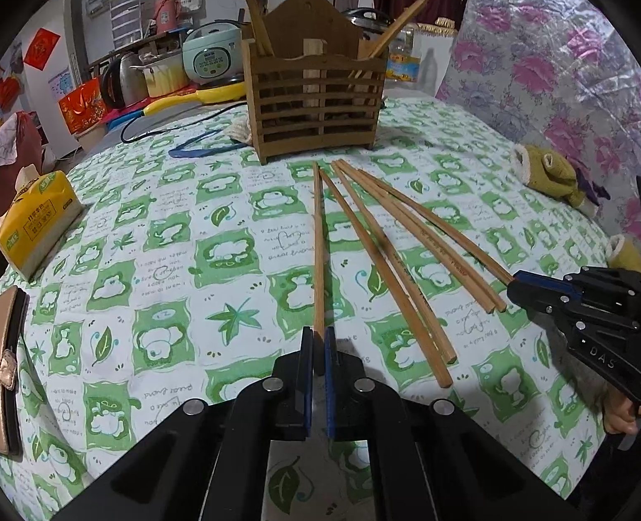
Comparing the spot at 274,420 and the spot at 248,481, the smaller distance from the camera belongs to the spot at 248,481.
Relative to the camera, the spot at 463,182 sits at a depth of 252 mm.
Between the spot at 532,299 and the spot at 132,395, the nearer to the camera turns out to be the spot at 132,395.
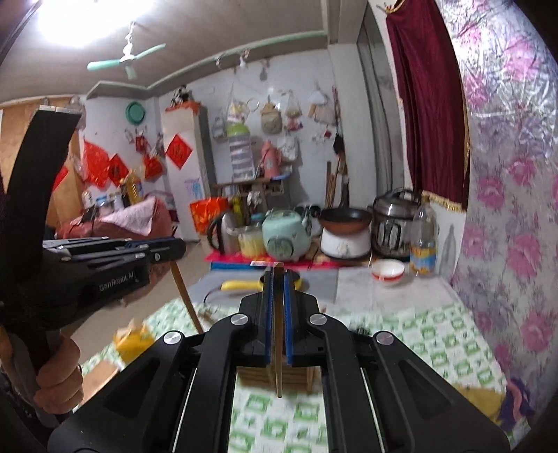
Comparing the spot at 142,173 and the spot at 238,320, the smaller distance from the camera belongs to the spot at 238,320.
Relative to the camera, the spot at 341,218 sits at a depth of 957 mm.
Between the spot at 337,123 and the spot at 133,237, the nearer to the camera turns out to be the spot at 133,237.
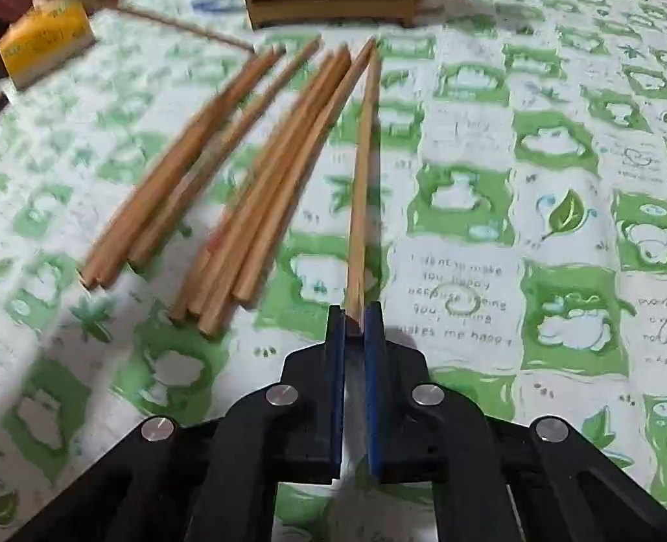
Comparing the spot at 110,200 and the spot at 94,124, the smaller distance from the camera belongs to the spot at 110,200.
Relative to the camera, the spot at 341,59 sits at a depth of 236 mm.
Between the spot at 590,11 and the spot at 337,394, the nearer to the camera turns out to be the spot at 337,394.
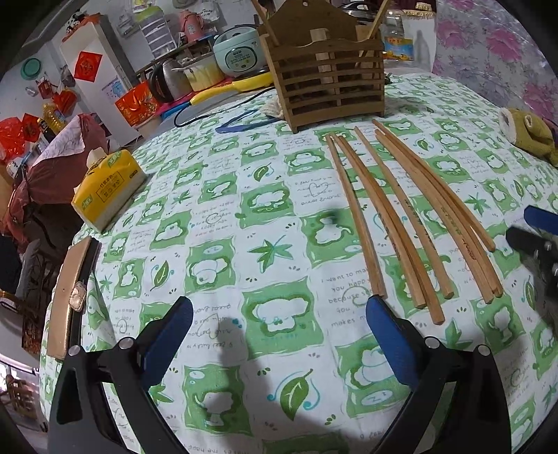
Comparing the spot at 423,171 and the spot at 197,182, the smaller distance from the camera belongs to the spot at 423,171.
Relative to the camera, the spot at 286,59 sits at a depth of 180 mm.
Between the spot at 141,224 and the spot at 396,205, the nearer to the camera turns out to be the spot at 396,205.
